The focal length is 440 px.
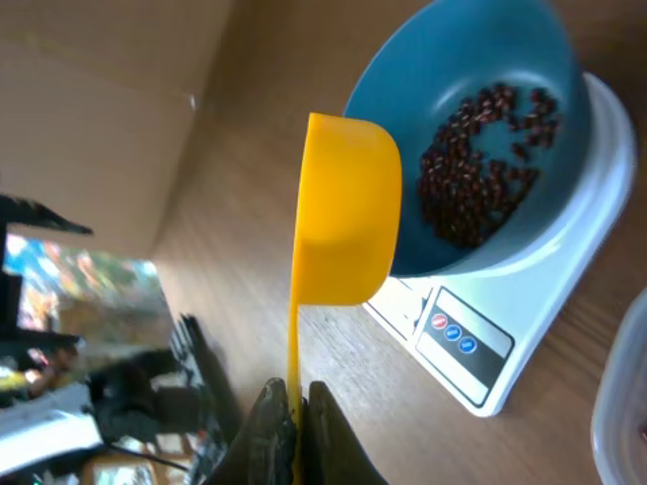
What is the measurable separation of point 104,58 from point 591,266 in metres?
0.91

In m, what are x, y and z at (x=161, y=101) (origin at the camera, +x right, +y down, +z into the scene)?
(-0.349, -0.302, 0.921)

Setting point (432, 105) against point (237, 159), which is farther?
point (237, 159)

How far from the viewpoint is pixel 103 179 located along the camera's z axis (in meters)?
0.94

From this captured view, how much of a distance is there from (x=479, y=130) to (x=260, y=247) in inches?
14.59

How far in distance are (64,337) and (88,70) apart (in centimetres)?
67.9

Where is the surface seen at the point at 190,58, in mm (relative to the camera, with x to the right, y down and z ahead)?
(-282, -389, 910)

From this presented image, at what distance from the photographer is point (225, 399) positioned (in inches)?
23.70

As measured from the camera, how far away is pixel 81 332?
250.7cm

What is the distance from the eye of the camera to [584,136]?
0.694ft

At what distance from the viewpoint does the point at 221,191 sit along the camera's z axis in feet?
2.49

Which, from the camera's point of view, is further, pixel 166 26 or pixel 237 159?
pixel 166 26

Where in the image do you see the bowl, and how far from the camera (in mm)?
(484, 128), 297 mm

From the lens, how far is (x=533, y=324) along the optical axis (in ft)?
0.87

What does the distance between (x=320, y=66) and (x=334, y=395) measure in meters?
0.40

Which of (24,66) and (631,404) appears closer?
(631,404)

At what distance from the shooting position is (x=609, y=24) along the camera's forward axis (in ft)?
0.94

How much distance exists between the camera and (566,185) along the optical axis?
217mm

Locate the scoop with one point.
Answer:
(347, 209)
